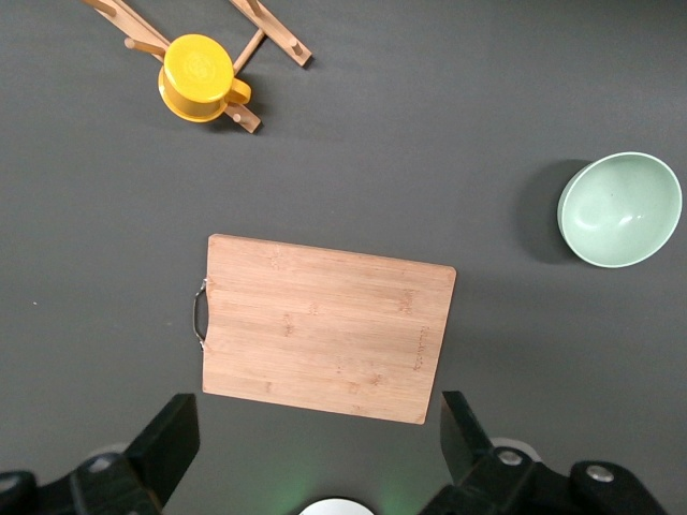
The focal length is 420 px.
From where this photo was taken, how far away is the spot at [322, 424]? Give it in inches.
around 24.7 in
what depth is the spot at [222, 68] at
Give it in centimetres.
around 42.3 cm
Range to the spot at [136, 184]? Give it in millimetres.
around 550 mm
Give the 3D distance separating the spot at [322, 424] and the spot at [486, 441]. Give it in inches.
around 21.7 in
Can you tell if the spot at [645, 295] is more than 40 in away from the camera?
no
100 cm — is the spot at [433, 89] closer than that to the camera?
yes
